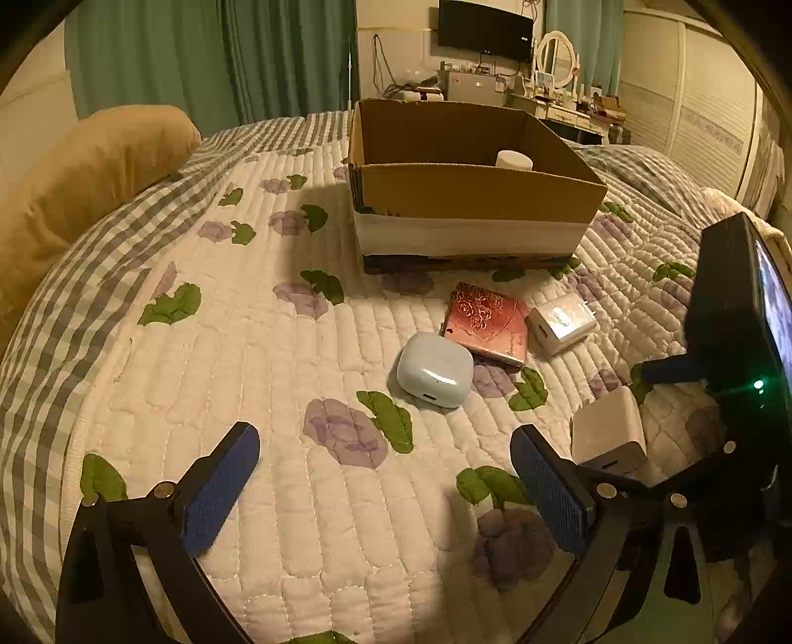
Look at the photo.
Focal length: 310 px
**Question:** Would a computed width ratio of the red patterned case at (488, 322) over the cardboard box at (475, 193) below one be a mistake?
1: yes 2: no
**Answer:** 2

**Question:** A puck slides from the white charger at (562, 322) horizontally toward the right border of the image. Will it go over the image's central vertical line?
1: yes 2: no
**Answer:** 2

